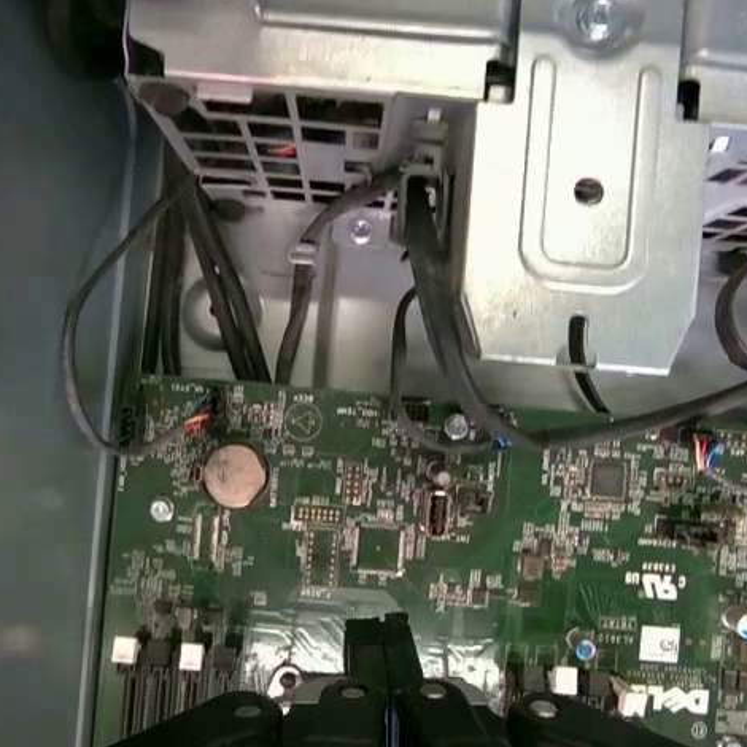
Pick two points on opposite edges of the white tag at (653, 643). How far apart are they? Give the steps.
Actual size ≈ 1.3 cm
Edge pixels: (639, 642), (679, 645)
Size in pixels = √((679 − 639)² + (645 − 642)²) = 40 px
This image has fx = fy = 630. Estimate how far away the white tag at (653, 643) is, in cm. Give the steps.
Distance = focal length × actual size ÷ size in pixels = 630 × 1.3 ÷ 40 = 20.5 cm
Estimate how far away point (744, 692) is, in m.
0.208
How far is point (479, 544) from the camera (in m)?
0.208
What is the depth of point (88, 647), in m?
0.200
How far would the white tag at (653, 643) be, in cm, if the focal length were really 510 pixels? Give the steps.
Distance = focal length × actual size ÷ size in pixels = 510 × 1.3 ÷ 40 = 16.6 cm
